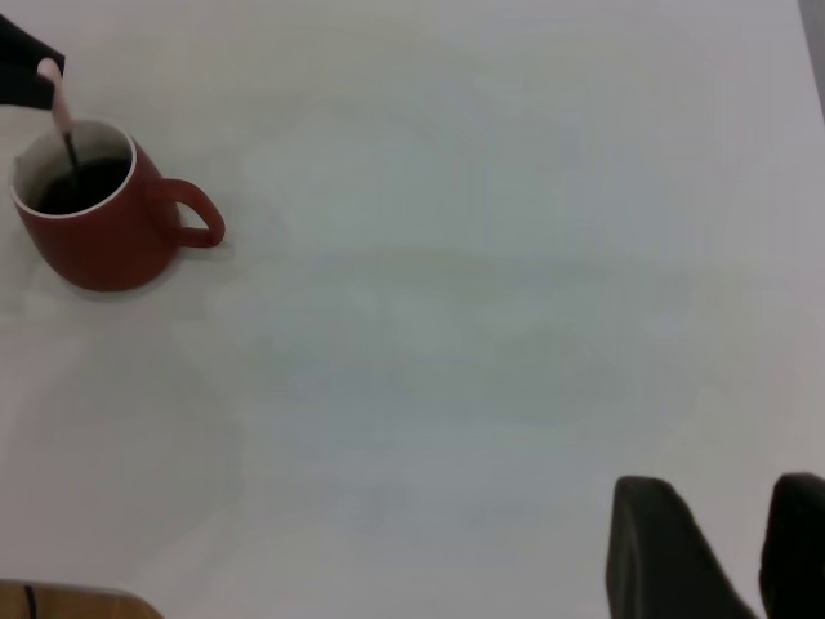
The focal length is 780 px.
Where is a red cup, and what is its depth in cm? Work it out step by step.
Position in the image: (119, 244)
Endpoints: (34, 242), (159, 174)
Span in pixels = √((159 - 34)² + (242 - 174)²) = 142 px
Actual span ≈ 9.4 cm
Depth = focal length × actual span / span in pixels = 780 × 9.4 / 142 = 51.6 cm
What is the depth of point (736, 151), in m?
0.640
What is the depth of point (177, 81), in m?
0.676
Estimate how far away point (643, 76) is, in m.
0.683
